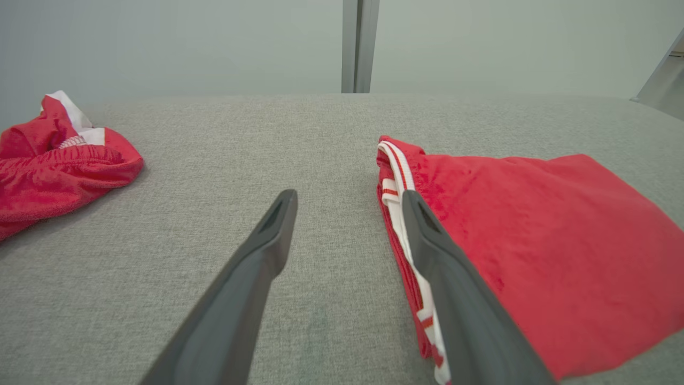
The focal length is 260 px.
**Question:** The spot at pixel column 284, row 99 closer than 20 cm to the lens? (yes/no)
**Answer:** no

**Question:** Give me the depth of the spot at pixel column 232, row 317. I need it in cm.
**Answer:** Close to 6 cm.

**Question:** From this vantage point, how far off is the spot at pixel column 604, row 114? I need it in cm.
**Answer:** Looks like 37 cm.

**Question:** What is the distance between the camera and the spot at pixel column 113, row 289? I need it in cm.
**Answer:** Depth: 15 cm.

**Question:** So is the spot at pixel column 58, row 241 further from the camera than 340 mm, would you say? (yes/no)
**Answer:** no

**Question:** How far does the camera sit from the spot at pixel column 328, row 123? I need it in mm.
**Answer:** About 299 mm from the camera.

